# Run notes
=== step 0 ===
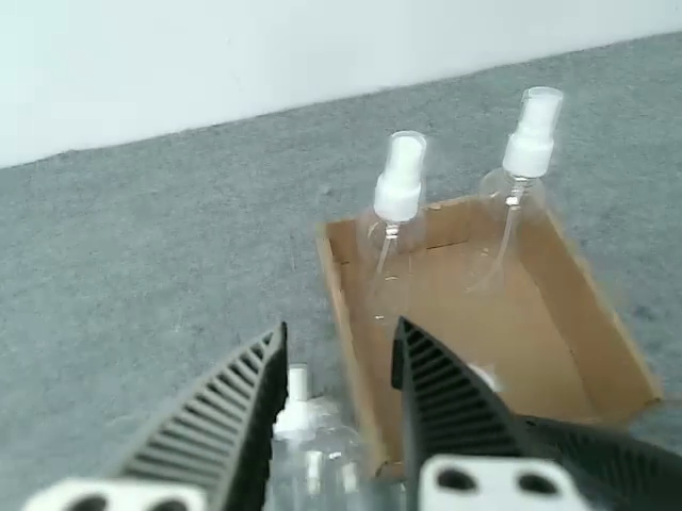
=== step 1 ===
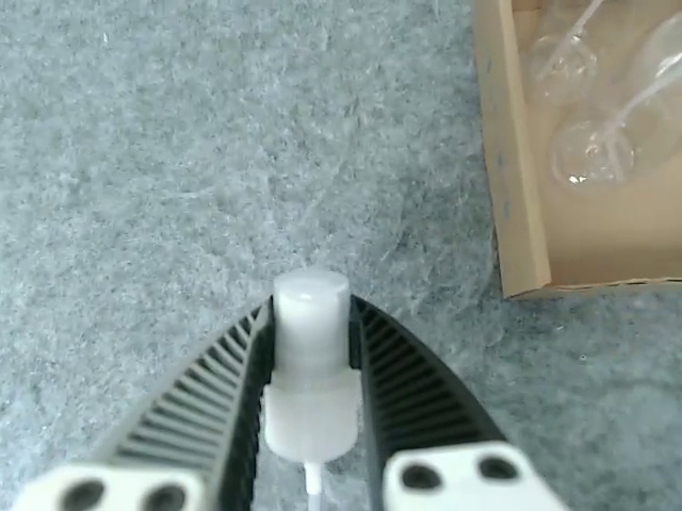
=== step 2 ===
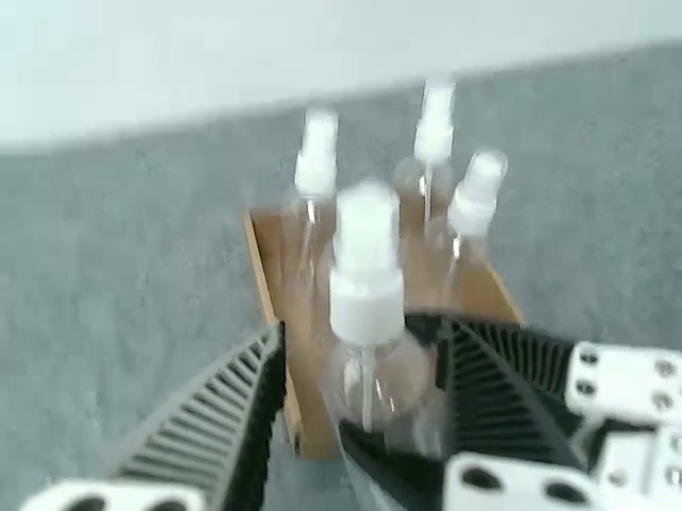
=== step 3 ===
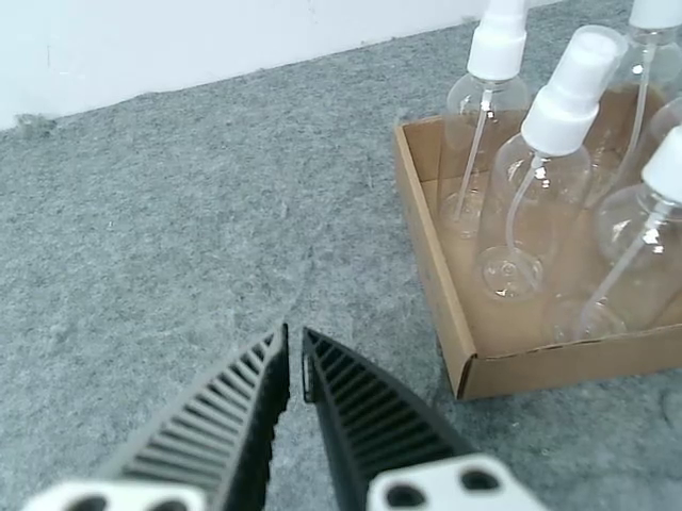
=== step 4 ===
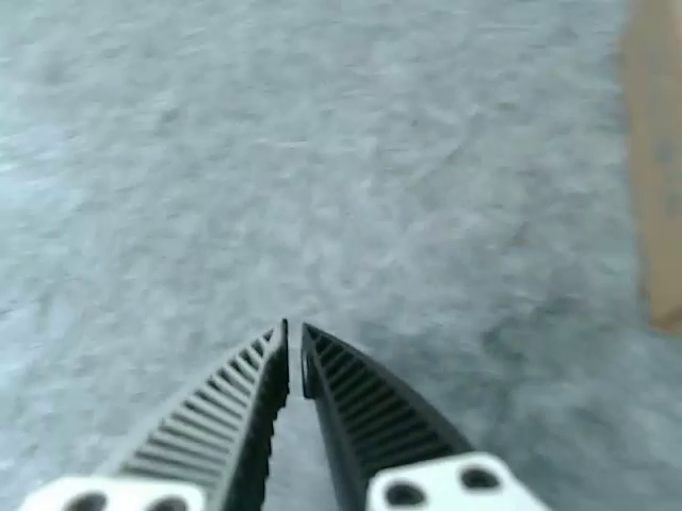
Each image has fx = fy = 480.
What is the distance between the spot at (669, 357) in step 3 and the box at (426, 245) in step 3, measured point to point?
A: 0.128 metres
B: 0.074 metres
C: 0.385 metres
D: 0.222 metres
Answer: A
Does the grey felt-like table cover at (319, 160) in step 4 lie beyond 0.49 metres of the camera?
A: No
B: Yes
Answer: A
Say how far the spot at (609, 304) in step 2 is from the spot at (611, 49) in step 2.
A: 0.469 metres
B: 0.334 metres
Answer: A
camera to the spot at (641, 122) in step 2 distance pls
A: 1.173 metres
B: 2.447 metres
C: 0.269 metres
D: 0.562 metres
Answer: D
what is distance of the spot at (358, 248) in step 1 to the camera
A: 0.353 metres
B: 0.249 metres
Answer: B
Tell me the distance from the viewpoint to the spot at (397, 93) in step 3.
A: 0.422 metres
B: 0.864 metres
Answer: A
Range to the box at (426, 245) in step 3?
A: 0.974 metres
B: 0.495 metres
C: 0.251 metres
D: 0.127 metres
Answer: C
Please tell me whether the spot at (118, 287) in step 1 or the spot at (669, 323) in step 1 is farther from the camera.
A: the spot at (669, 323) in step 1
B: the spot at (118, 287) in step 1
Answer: B
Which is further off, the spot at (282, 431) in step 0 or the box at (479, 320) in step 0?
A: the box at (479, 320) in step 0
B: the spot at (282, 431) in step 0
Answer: A
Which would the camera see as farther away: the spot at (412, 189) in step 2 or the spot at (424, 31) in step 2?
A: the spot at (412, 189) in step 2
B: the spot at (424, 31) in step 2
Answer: B
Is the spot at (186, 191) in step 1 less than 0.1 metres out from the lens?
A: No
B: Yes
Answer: A
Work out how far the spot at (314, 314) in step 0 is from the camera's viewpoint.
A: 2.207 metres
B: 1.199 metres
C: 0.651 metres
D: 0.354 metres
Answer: D
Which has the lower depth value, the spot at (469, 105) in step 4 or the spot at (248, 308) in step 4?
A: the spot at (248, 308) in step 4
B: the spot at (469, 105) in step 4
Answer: A
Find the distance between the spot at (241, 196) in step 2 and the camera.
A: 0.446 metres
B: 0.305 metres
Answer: A
